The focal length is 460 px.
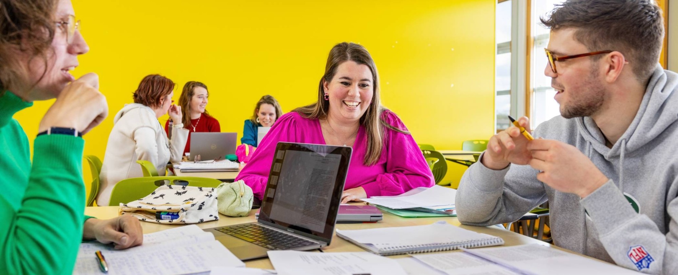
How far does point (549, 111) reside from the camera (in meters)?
6.54

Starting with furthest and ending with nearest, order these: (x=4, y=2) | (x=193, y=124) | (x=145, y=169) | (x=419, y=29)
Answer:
(x=419, y=29), (x=193, y=124), (x=145, y=169), (x=4, y=2)

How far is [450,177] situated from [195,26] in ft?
13.7

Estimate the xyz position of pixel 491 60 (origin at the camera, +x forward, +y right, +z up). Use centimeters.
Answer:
(724, 238, 120)

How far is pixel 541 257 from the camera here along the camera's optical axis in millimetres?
1050

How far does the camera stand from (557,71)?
4.17 ft

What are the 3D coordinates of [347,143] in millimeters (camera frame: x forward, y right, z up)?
(2148, 38, -28)

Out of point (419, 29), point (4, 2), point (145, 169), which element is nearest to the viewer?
point (4, 2)

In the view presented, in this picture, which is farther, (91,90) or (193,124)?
(193,124)

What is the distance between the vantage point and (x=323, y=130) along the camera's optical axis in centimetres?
220

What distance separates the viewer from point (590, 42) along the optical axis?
121 centimetres

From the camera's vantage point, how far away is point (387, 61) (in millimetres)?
6723

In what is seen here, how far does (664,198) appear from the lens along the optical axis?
1085 mm

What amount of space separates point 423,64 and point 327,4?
168cm

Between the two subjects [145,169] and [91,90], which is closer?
[91,90]

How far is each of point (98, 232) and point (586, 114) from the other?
1.26 meters

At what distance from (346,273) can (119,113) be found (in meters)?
3.10

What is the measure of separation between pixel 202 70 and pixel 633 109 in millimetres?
5252

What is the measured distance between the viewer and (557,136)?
4.67 feet

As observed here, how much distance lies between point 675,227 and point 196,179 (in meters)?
1.68

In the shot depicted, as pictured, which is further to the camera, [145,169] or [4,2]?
[145,169]

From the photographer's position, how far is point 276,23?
612 cm

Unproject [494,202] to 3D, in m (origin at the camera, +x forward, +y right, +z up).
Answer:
(1.35, 0.45, -0.19)
